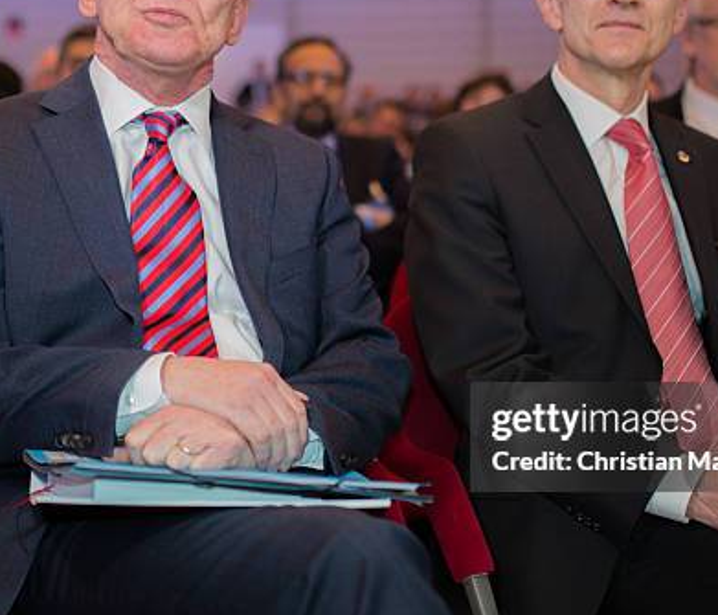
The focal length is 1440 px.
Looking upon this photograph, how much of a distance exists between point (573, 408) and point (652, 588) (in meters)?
0.30

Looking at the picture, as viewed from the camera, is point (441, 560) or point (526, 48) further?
point (526, 48)

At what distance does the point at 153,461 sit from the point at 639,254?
1.07 m

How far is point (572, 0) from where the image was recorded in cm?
264

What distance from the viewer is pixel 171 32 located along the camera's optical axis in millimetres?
2152

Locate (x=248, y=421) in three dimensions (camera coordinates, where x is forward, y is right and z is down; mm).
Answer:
(1791, -137, 142)

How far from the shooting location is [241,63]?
41.6ft

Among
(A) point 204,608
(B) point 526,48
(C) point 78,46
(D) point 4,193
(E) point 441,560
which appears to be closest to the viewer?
(A) point 204,608

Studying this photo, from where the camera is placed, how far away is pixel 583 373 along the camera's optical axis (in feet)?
7.72

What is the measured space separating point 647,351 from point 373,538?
930mm

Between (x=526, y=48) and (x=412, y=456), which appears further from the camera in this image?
(x=526, y=48)

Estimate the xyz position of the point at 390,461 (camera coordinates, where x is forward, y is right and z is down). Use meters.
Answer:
(2.21, 0.05, 0.24)

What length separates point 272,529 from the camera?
1.62m

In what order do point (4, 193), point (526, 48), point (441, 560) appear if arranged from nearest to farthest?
point (4, 193) → point (441, 560) → point (526, 48)

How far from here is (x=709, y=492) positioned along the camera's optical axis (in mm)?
2235

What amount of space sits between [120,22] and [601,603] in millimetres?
1133

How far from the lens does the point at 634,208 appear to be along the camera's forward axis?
2.50m

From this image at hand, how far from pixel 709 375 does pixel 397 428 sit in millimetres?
648

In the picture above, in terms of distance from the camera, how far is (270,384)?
184 cm

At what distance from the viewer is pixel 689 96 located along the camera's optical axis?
4585mm

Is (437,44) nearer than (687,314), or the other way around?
(687,314)

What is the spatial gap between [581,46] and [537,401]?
0.74 meters

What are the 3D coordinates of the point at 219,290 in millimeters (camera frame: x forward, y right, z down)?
(2093, -203, -24)
